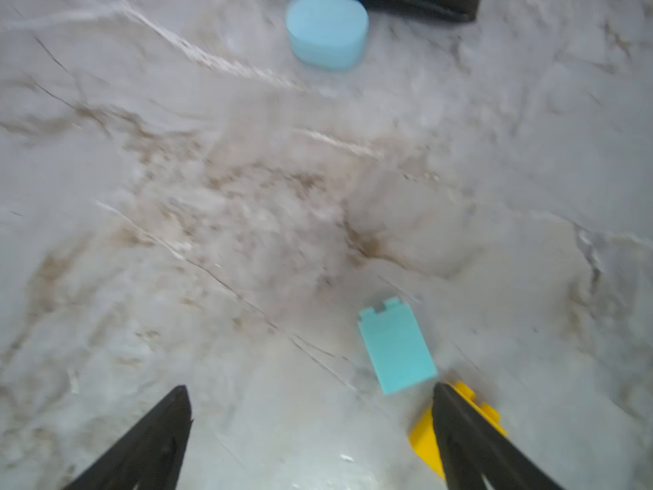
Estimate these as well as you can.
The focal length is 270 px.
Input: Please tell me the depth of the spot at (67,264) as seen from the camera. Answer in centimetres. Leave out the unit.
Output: 19.2
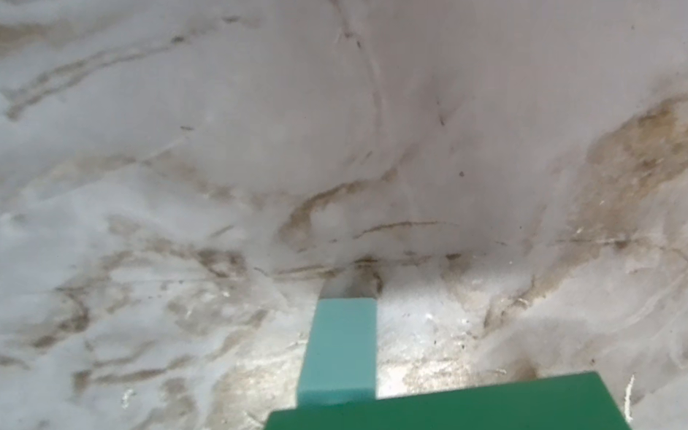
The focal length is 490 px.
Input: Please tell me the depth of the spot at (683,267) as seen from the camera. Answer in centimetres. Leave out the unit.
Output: 12.2
